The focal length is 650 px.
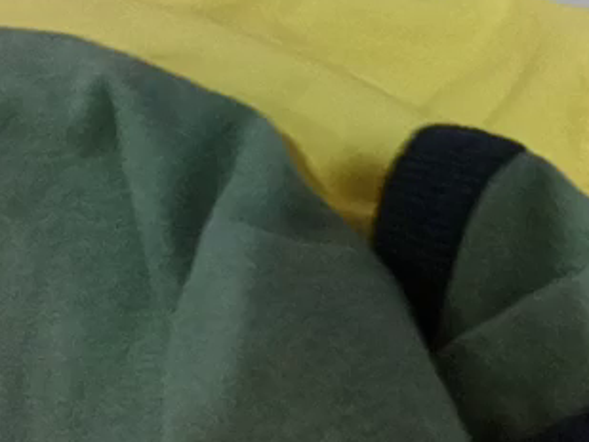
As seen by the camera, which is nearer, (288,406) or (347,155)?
(288,406)

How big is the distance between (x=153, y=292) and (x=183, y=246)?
11 millimetres

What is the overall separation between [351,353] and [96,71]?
0.243ft

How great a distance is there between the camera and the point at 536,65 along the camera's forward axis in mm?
142

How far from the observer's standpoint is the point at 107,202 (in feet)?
0.383

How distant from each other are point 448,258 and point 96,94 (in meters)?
0.071

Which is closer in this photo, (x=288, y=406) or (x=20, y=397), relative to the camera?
(x=288, y=406)

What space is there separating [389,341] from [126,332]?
4.8cm

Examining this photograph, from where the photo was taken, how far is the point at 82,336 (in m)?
0.110

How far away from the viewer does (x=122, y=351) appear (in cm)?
10.9

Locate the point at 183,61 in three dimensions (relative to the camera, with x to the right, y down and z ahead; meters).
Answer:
(-0.022, -0.031, 0.126)

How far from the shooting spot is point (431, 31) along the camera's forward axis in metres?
0.163

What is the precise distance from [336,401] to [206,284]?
2.8 cm

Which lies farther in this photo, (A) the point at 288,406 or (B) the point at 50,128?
(B) the point at 50,128

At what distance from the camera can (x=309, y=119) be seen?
12.1 centimetres

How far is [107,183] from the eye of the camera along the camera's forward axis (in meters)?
0.118

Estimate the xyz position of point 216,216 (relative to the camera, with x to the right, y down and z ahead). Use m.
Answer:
(-0.012, -0.001, 0.104)

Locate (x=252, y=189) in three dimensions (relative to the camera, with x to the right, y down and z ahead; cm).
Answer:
(-0.7, -0.5, 10.5)

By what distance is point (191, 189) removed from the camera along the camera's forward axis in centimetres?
11.0

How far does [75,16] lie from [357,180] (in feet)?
0.224

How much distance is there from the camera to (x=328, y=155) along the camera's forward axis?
0.119 metres
